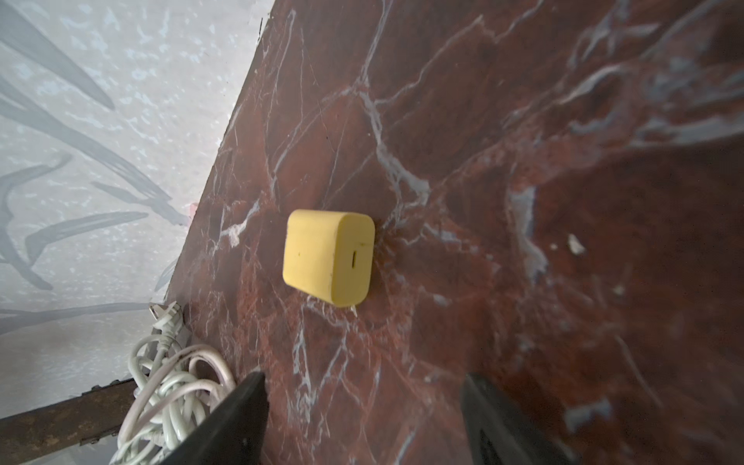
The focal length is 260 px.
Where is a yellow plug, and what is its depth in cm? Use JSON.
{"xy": [329, 243], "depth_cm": 12.2}
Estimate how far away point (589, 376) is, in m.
0.08
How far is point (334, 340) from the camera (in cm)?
15.5
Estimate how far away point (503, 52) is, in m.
0.10
